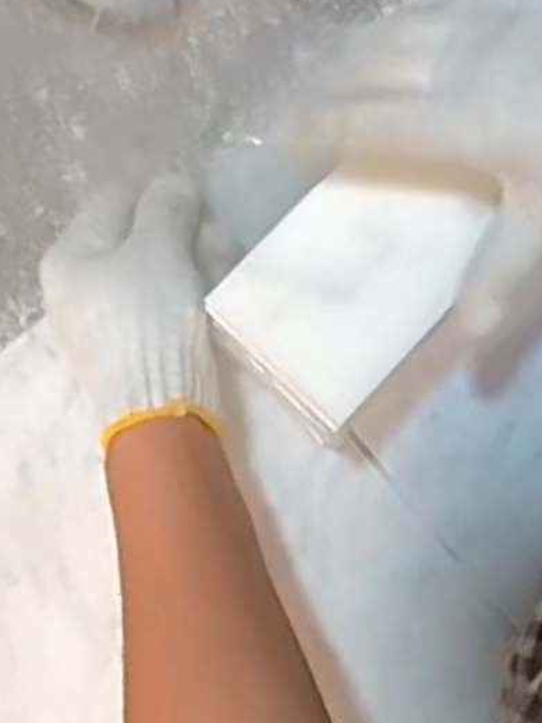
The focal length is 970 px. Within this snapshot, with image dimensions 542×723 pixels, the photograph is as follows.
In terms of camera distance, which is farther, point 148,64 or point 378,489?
point 148,64

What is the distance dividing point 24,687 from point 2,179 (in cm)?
25.4

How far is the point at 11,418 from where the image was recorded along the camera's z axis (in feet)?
1.635

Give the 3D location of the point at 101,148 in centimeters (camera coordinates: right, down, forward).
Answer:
(-9.1, -11.5, 52.6)

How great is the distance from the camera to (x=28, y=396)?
1.641 feet

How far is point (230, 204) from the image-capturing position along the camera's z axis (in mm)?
509

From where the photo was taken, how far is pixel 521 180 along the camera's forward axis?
0.355 m

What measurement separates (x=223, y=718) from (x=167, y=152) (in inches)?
11.61

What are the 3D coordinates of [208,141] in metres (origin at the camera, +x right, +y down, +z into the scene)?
(-0.034, -0.119, 0.520)

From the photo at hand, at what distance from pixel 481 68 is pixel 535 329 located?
0.536 ft

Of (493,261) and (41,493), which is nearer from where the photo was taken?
(493,261)

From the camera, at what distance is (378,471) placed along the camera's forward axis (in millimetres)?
483

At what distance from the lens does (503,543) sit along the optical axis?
1.553ft

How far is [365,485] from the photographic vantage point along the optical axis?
0.483 metres

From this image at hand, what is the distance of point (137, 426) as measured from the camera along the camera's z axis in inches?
15.33

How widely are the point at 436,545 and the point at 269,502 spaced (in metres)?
0.084

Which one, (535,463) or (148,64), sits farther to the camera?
(148,64)

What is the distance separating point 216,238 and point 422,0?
18.2 centimetres

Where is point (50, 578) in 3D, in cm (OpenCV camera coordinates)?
(-10.3, 10.1, 48.7)

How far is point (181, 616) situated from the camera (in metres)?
0.360

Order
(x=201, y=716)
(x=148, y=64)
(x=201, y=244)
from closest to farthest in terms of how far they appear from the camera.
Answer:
(x=201, y=716)
(x=201, y=244)
(x=148, y=64)

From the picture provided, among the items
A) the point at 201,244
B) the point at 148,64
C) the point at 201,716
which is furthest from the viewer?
the point at 148,64

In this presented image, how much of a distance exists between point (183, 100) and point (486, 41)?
0.211 meters
